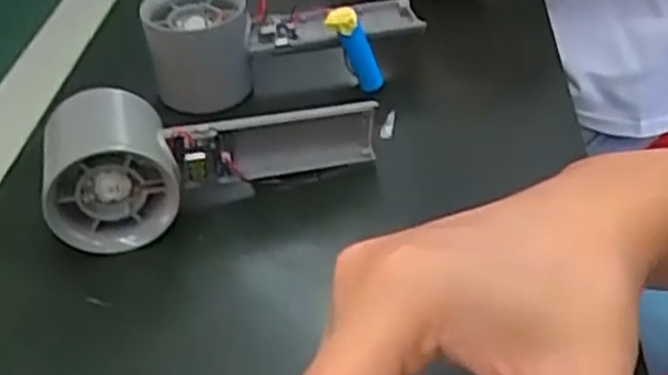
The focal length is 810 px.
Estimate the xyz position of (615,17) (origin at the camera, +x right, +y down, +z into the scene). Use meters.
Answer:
(0.228, -0.138, 0.648)

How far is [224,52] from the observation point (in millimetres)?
439

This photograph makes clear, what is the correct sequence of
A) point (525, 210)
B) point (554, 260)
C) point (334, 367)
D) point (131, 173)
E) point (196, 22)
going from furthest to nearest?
point (196, 22) > point (131, 173) > point (525, 210) > point (554, 260) > point (334, 367)

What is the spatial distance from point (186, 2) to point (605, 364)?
316mm

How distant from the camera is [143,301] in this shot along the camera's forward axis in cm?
37.1

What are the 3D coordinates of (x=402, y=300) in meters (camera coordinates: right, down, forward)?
(0.018, 0.030, 0.213)

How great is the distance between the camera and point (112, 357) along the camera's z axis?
1.198 ft

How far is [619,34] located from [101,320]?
1.590 feet

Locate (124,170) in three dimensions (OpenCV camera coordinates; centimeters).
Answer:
(-9.3, -0.7, 36.2)

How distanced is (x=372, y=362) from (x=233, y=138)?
0.20 metres

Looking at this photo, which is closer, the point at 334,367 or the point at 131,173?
the point at 334,367

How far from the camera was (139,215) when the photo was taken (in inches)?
14.75

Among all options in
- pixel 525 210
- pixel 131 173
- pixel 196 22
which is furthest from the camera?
pixel 196 22

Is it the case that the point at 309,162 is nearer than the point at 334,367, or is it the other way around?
the point at 334,367

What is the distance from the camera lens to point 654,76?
0.69 m

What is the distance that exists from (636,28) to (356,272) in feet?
1.69

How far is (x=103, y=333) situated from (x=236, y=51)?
0.17m

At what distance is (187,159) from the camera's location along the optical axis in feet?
1.24

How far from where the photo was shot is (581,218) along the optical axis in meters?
0.26

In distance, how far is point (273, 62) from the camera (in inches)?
17.99

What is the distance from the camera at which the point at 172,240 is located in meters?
0.38

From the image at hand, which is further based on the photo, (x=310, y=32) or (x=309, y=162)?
(x=310, y=32)
